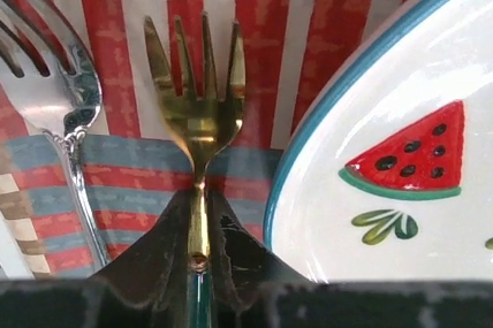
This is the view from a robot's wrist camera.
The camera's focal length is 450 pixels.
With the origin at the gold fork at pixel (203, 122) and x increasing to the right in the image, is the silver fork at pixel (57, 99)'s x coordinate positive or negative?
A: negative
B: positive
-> A
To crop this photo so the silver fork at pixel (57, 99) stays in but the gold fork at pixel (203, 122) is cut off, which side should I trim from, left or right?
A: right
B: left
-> A
